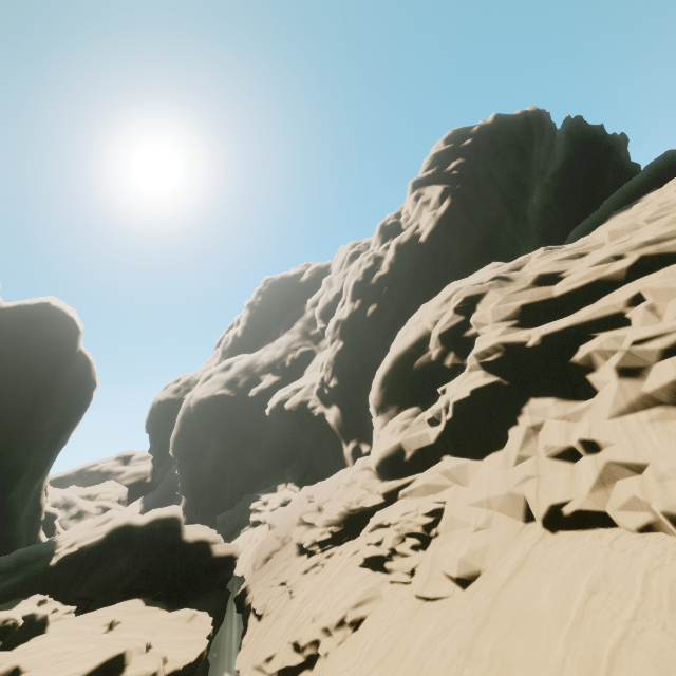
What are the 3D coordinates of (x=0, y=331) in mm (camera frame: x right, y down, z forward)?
(-28268, -575, 28312)

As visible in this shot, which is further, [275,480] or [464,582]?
[275,480]

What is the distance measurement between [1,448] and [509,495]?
36.5 metres

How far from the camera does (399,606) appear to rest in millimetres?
12414

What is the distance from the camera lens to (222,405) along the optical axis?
6450 centimetres

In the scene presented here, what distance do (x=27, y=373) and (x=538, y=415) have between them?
38.2 m

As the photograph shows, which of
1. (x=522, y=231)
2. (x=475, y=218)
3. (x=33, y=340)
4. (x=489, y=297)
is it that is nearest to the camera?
(x=489, y=297)

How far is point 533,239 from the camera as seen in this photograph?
41.1 meters

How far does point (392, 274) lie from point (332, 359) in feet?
45.3

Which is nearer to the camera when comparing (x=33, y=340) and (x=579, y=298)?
(x=579, y=298)

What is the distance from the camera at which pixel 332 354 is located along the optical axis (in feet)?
149

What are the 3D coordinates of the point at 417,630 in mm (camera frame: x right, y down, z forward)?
(2457, 8998, 10414)

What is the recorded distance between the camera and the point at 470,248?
36750 mm

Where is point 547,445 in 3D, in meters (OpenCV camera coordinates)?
(7.46, 3.82, 12.03)

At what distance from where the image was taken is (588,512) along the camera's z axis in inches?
387

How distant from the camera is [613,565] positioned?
7.71 meters

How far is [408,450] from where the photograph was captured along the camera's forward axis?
1978cm

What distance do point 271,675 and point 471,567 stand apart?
371 inches

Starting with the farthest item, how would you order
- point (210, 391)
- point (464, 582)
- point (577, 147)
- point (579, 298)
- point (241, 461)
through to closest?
1. point (210, 391)
2. point (241, 461)
3. point (577, 147)
4. point (579, 298)
5. point (464, 582)

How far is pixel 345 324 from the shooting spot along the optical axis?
4491 centimetres

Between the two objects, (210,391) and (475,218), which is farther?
(210,391)

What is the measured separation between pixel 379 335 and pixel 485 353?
87.3ft

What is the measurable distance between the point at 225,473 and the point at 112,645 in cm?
5770
